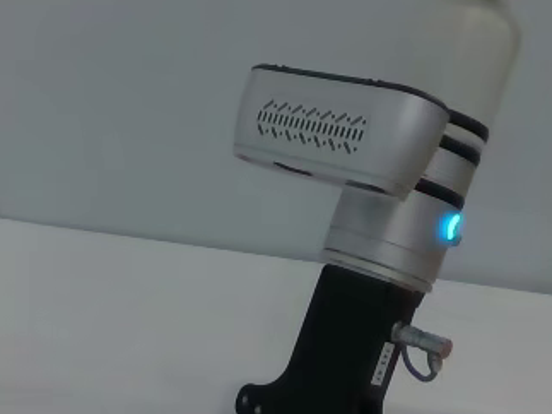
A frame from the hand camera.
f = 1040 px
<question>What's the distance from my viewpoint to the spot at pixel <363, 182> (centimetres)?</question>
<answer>45.6</answer>
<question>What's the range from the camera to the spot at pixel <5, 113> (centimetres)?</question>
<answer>93.7</answer>
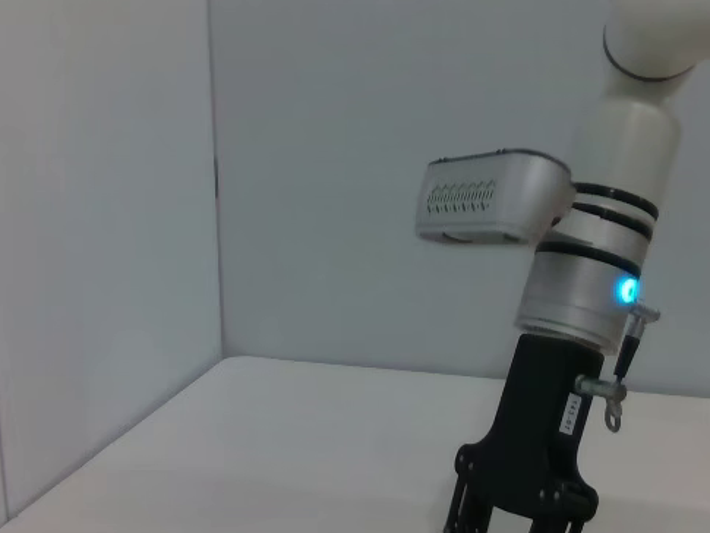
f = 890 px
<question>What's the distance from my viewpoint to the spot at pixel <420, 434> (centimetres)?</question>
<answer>79.4</answer>
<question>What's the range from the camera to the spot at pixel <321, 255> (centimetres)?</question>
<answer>93.2</answer>
